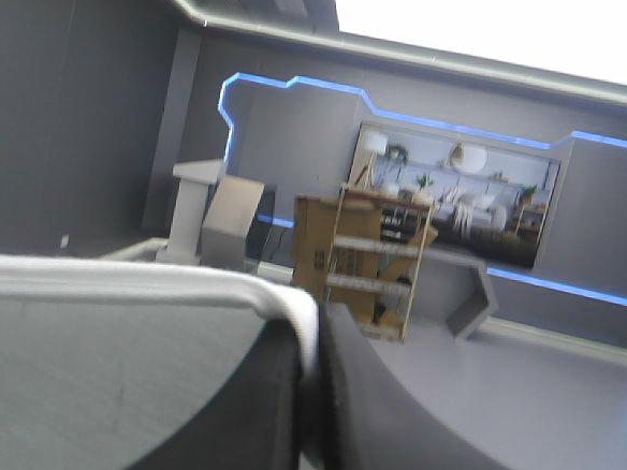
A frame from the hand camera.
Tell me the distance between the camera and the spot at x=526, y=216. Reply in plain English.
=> The estimated depth of the spot at x=526, y=216 from the camera is 517 cm.
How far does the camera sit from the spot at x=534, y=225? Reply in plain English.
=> Along the camera's viewing axis, the spot at x=534, y=225 is 514 cm out.
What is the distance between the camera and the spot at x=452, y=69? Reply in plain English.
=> The distance between the camera and the spot at x=452, y=69 comes out to 539 cm.
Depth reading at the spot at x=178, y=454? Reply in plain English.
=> Judging by eye, the spot at x=178, y=454 is 7 cm from the camera.
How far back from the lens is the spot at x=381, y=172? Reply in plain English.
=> The spot at x=381, y=172 appears at a camera distance of 549 cm.
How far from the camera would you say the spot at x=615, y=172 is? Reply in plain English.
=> The estimated depth of the spot at x=615, y=172 from the camera is 502 cm.
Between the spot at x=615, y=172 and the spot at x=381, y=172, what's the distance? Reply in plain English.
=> Measured in 3D, the distance from the spot at x=615, y=172 to the spot at x=381, y=172 is 215 cm.
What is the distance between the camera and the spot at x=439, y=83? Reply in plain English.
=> The spot at x=439, y=83 has a depth from the camera of 550 cm.
